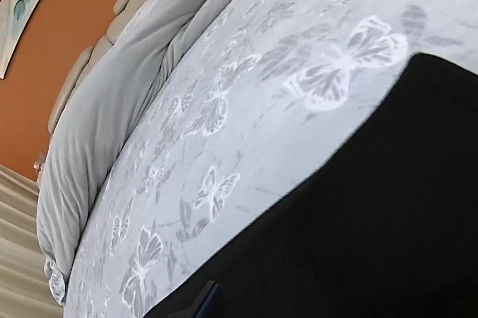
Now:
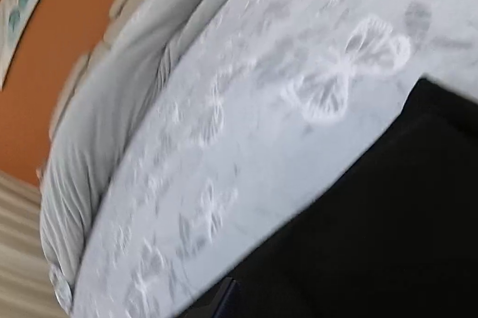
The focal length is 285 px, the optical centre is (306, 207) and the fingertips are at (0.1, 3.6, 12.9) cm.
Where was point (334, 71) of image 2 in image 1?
[335, 65]
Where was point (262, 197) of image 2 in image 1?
[264, 178]
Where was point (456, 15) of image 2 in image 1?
[449, 16]
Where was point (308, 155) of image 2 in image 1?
[309, 139]
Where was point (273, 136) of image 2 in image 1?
[276, 124]
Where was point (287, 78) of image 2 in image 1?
[291, 71]
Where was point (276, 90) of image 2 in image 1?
[280, 82]
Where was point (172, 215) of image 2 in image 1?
[173, 201]
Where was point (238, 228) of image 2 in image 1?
[239, 207]
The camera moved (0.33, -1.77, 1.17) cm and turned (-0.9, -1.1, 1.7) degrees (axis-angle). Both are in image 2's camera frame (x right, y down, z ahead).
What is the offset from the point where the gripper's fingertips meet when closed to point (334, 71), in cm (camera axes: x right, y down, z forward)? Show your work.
Same point in image 1: (335, 65)
Lens distortion: too large to triangulate
Estimated depth ≈ 20.9 cm
Right of the camera ≈ 2.3 cm
Down from the camera ≈ -10.9 cm
From the fingertips = (right, down, depth) − fingertips = (2.3, -10.9, 20.9) − (0.1, 3.6, 12.9) = (2.2, -14.5, 8.0) cm
Is that point where the fingertips would close? no
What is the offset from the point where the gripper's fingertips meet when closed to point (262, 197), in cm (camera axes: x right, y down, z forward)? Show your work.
Same point in image 1: (264, 178)
Lens distortion: small
Without the rotation = (264, 178) rotated by (0.9, 1.1, -1.7) degrees = (269, 175)
Disparity in y = 175 − 197 = -22 px
Pixels from centre = 175 − 207 = -32 px
Depth = (focal length × move down − pixels from centre × move ahead) ÷ disparity = (285 × (-1.77) − (-32) × 1.17) ÷ (-22) = (-504.45 − (-37.44)) ÷ (-22) = -467.01 ÷ (-22) = 21.2 cm
Right of the camera = (x − centre x) × depth ÷ focal length = (262 − 306) × 21.2 ÷ 285 = -3.3 cm
Down from the camera = (y − centre y) × depth ÷ focal length = (197 − 207) × 21.2 ÷ 285 = -0.7 cm
From the fingertips = (right, down, depth) − fingertips = (-3.3, -0.7, 21.2) − (0.1, 3.6, 12.9) = (-3.4, -4.3, 8.3) cm
Is that point where the fingertips would close? no
